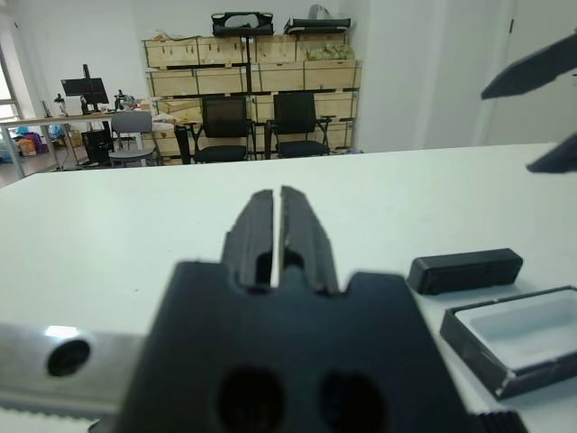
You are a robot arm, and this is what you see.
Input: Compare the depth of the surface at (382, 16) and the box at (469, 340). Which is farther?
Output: surface at (382, 16)
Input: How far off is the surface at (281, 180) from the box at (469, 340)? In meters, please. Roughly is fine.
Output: 0.42
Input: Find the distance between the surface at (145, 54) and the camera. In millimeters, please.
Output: 2565
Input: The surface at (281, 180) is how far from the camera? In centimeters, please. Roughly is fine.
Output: 53
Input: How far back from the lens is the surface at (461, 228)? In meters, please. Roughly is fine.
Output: 0.32
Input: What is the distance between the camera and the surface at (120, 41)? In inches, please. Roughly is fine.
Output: 123
